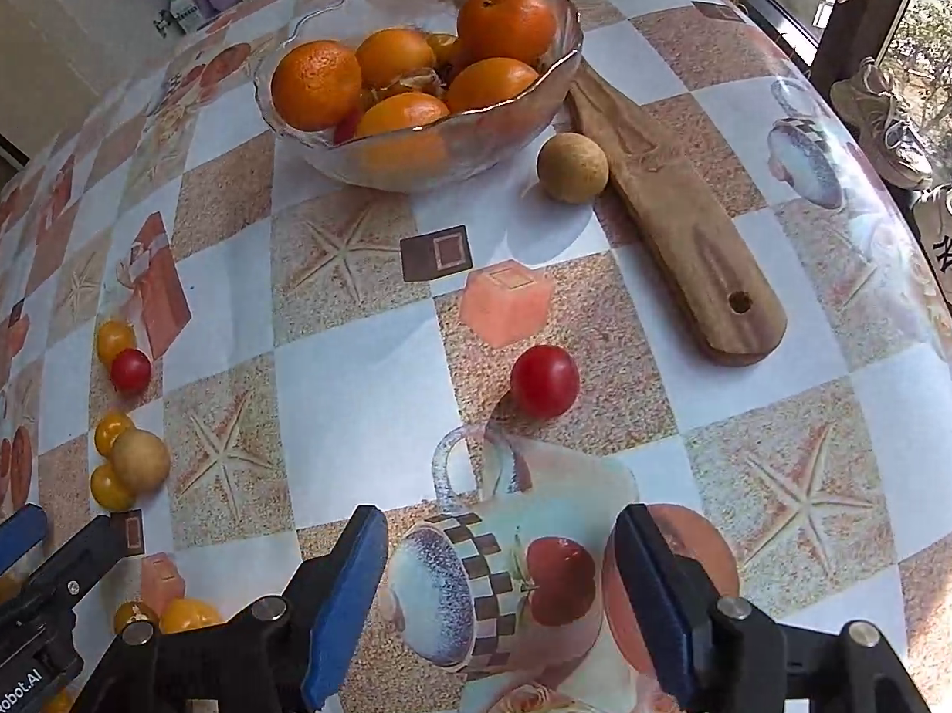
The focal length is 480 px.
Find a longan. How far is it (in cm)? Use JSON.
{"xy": [571, 168], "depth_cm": 14.3}
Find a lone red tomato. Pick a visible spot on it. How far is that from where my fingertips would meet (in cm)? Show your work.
Where the fingertips would meet: at (503, 526), depth ≈ 12.9 cm
Lone red tomato: at (544, 380), depth ≈ 12.8 cm
Ahead = object depth - fingertip depth = 12.8 - 12.9 = -0.1 cm
Right of the fingertips ≈ 1.1 cm
Down from the fingertips ≈ -4.1 cm
Total distance = sqrt(ahead^2 + right^2 + down^2) = sqrt((-0.1)^2 + 1.1^2 + (-4.1)^2) = 4.2 cm
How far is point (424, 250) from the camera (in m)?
0.163
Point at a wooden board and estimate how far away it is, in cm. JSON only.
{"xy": [689, 231], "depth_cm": 14.1}
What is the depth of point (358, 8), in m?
0.155
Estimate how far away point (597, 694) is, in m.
0.118
